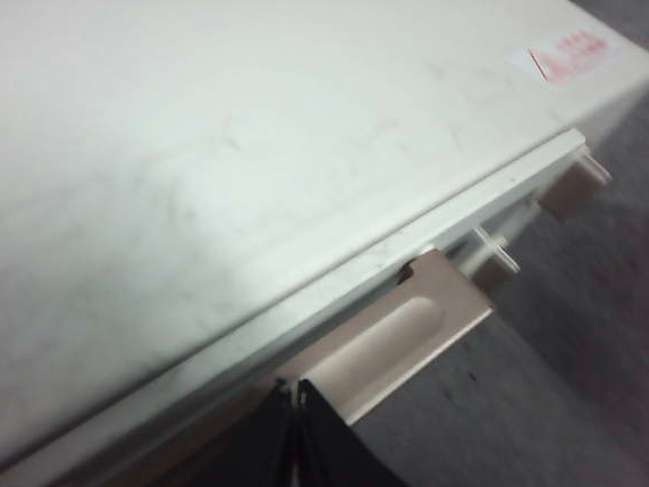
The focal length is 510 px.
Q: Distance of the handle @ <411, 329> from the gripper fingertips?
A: 3.4 cm.
